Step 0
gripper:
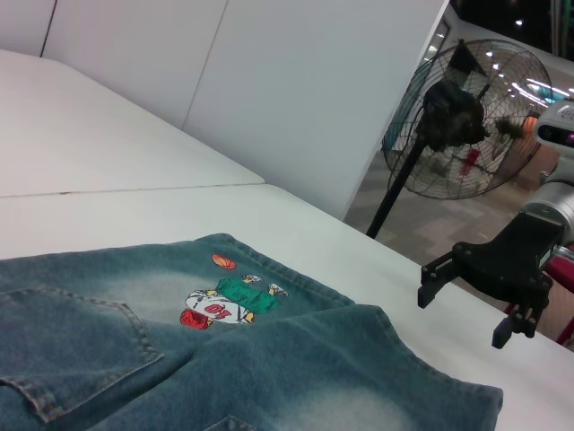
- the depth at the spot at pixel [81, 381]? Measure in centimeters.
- 32.4 centimeters
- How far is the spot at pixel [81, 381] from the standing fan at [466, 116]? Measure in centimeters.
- 163.8 centimeters
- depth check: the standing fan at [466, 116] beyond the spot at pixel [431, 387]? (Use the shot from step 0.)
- yep
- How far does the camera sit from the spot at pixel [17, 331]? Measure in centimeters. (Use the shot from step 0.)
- 35.9 centimeters
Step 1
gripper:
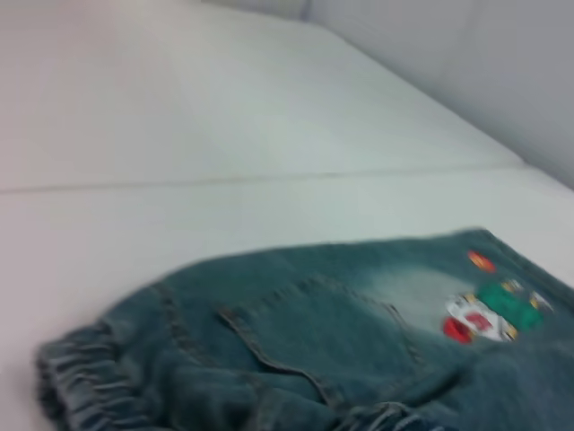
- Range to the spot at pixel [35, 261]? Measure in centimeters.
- 36.9 centimeters
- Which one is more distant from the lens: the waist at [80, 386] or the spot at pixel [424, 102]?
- the spot at pixel [424, 102]
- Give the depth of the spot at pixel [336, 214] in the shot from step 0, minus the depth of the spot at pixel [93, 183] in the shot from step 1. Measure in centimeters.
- 58.4 centimeters
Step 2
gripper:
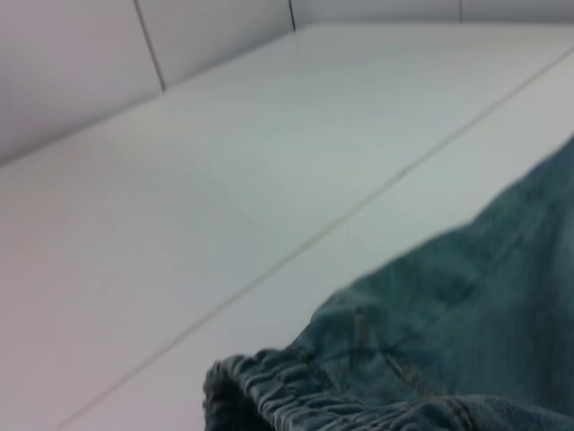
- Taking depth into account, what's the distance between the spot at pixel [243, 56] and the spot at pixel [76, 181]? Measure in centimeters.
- 54.2 centimeters
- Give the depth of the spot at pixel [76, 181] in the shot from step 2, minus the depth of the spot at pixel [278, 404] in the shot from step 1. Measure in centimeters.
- 42.8 centimeters
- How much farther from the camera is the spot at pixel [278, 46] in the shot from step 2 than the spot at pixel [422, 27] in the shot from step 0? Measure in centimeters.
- 21.4 centimeters
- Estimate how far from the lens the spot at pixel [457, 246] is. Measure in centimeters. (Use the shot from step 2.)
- 42.4 centimeters
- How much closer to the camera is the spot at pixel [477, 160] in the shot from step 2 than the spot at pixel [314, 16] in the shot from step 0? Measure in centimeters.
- 46.0 centimeters
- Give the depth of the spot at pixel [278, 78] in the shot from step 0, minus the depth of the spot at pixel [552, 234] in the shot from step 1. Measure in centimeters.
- 34.4 centimeters
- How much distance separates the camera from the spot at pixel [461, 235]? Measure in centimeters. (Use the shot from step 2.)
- 43.5 centimeters
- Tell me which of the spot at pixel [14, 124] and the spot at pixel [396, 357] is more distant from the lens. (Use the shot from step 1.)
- the spot at pixel [14, 124]
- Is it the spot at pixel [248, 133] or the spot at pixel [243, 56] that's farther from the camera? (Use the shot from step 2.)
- the spot at pixel [243, 56]
